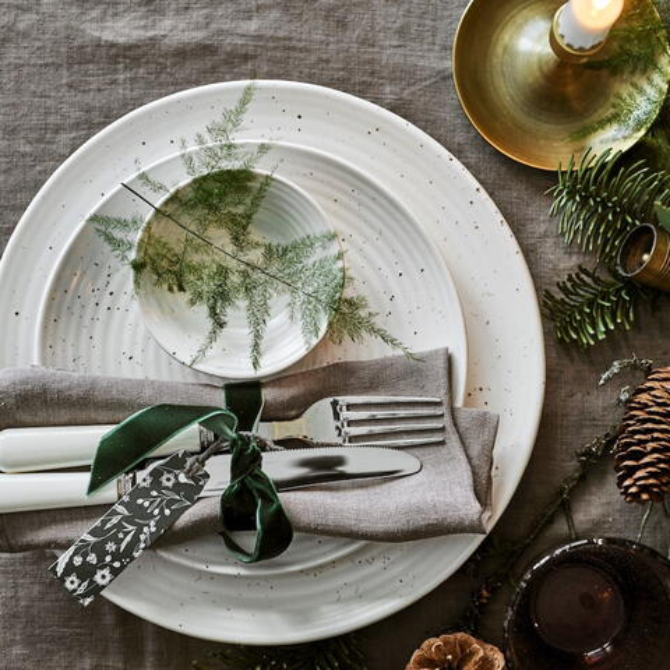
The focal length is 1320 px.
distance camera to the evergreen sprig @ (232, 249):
663mm.
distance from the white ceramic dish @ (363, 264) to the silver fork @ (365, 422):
80mm.
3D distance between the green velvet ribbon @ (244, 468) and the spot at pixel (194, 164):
152mm.
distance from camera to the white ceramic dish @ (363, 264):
668mm.
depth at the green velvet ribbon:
636mm.
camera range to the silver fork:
657mm.
